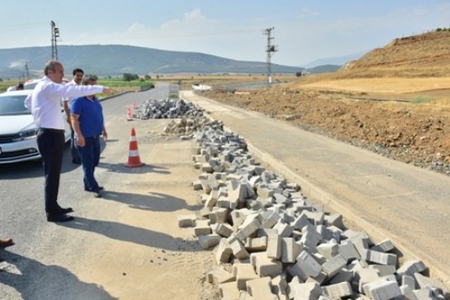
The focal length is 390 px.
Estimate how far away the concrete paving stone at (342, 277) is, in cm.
352.0
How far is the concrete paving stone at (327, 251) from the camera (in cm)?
381.2
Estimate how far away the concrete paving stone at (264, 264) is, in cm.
358.0
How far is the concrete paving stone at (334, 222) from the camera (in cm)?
471.1
